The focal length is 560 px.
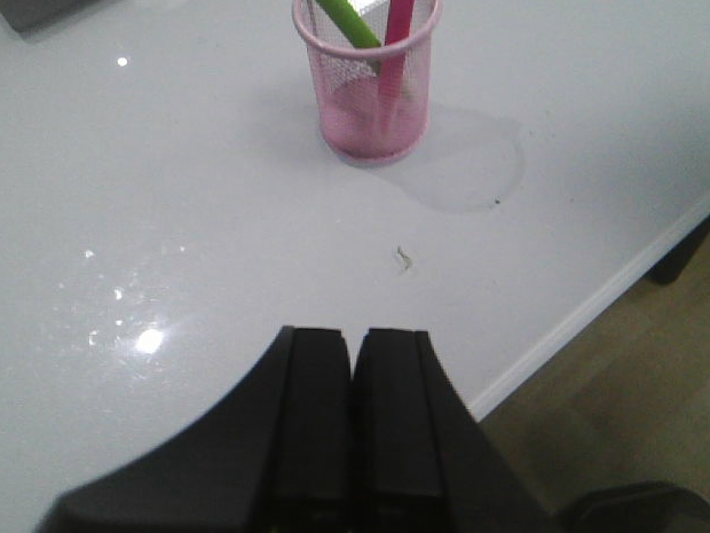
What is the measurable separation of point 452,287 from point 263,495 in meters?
0.289

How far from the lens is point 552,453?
3.065 feet

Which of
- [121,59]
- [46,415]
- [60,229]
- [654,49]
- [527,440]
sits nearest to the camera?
[46,415]

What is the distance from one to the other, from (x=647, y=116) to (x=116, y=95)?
0.408m

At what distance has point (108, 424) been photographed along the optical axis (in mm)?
328

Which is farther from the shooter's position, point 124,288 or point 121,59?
point 121,59

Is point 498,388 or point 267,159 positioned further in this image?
point 267,159

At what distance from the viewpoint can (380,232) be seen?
37.3 centimetres

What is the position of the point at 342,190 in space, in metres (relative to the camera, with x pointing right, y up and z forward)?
(-0.008, 0.053, 0.390)

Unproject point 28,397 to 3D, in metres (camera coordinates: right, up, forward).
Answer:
(-0.194, -0.077, 0.339)

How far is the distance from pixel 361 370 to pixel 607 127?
1.187 feet

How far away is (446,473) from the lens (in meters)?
0.073

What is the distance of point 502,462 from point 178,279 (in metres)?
0.322

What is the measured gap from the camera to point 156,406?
330 mm

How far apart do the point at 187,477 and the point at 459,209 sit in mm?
327

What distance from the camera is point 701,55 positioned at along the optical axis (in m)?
0.420

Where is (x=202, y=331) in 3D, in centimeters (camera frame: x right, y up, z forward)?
(-9.4, -4.0, 35.0)

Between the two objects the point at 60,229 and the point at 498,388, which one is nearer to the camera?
the point at 498,388

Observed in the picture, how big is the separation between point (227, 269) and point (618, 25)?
0.359 meters

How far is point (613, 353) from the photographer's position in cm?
99.1

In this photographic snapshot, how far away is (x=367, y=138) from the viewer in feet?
1.238

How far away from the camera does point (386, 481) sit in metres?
0.073

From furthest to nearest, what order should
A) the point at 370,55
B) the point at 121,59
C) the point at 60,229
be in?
1. the point at 121,59
2. the point at 60,229
3. the point at 370,55
